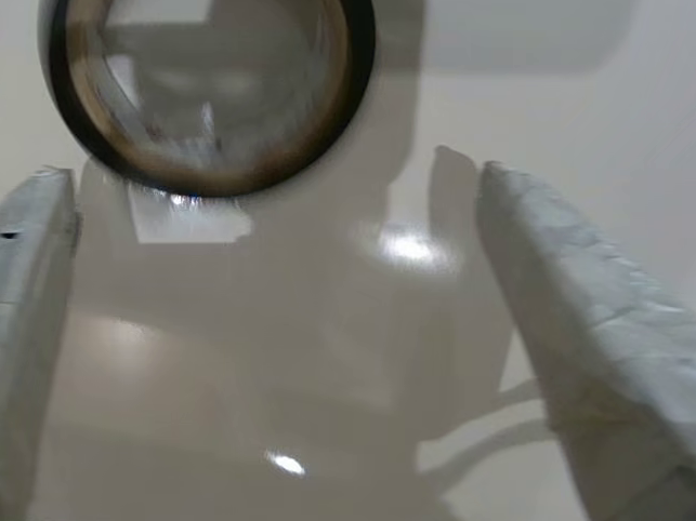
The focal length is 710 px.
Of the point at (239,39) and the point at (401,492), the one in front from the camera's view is the point at (239,39).
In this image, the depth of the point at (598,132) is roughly 175 mm.
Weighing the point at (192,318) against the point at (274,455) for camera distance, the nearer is the point at (192,318).
